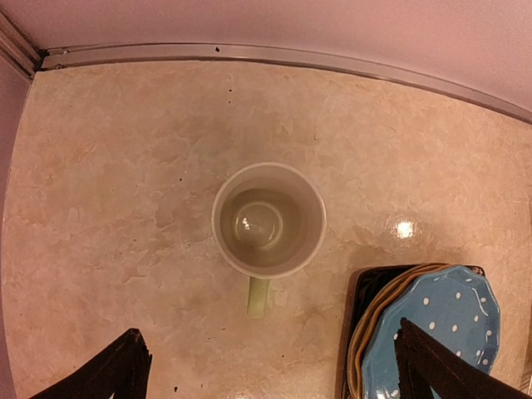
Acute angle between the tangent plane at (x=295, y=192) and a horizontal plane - 84°
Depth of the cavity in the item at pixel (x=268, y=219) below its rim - 101 millimetres
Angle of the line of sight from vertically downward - 10°
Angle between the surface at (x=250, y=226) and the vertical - 89°
